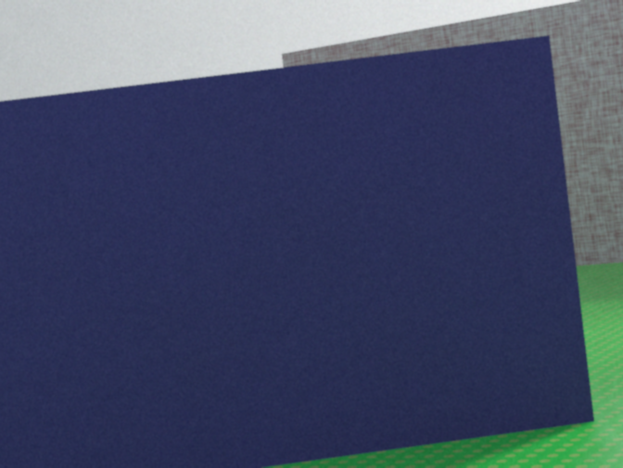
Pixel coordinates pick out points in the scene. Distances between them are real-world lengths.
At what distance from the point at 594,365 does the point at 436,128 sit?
0.290m

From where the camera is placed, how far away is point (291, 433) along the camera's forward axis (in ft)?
2.537

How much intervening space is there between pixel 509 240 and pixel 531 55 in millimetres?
105

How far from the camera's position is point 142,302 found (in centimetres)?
76.6

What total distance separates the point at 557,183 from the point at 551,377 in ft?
0.360

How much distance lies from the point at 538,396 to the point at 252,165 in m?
0.207

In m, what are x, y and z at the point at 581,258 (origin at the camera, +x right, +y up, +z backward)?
(0.352, -0.032, -1.794)

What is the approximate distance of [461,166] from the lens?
0.774 m

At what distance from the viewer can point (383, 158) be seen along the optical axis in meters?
0.772

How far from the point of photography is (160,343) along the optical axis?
767 mm

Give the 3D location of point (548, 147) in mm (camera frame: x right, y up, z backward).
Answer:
(134, 49, -777)

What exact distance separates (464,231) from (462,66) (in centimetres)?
9.3

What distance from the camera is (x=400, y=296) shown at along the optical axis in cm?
77.5

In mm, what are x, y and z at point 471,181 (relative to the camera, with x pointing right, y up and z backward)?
(90, 29, -775)

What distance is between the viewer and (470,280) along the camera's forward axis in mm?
777

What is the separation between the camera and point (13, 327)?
76.1 cm

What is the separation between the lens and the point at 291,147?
0.768 m
